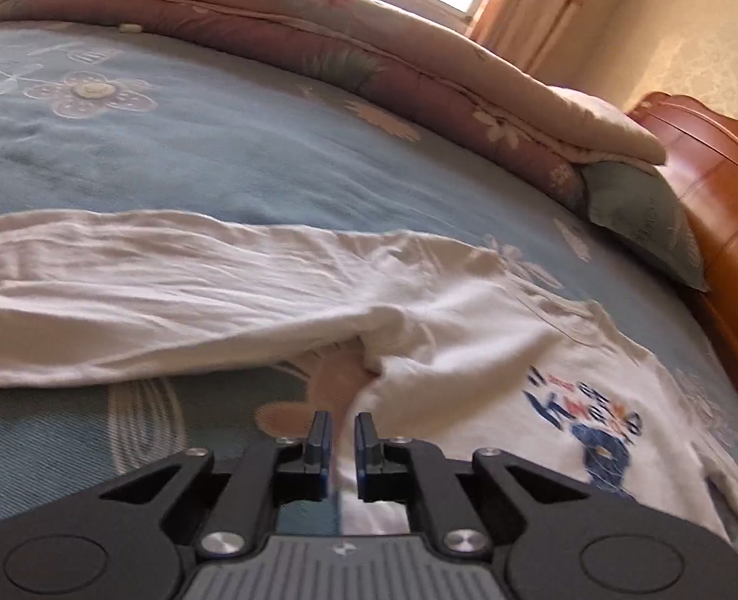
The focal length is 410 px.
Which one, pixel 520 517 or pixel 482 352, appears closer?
pixel 520 517

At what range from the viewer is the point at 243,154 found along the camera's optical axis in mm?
366

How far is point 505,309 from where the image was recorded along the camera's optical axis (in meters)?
0.354

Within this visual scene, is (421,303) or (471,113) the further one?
(471,113)

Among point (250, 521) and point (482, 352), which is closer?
point (250, 521)

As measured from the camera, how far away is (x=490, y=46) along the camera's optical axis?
1.919 metres

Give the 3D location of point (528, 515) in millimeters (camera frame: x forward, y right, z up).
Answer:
(65, 30, -39)

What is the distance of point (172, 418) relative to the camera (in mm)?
157

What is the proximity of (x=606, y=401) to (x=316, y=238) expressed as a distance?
285mm

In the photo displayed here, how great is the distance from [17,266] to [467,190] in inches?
21.84

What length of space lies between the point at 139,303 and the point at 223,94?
1.362ft

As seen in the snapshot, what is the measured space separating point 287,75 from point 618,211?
2.426ft

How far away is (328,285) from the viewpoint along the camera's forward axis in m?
0.273

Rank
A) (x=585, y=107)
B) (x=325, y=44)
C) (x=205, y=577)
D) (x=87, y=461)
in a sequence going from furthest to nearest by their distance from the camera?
(x=585, y=107) > (x=325, y=44) > (x=87, y=461) > (x=205, y=577)

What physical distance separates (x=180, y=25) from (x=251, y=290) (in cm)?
79.9

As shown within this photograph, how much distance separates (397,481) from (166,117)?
42.4 cm

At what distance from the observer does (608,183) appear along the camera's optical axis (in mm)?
815

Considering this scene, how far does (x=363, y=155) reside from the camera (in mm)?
499

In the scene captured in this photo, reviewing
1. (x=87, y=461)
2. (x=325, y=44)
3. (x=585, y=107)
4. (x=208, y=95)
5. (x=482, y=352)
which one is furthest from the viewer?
(x=585, y=107)

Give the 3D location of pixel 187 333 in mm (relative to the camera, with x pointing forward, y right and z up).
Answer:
(184, -87, -15)

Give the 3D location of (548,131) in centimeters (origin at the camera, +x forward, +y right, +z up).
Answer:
(84.5, 42.2, 39.6)

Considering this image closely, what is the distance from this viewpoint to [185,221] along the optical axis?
0.243 meters

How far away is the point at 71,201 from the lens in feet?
0.720
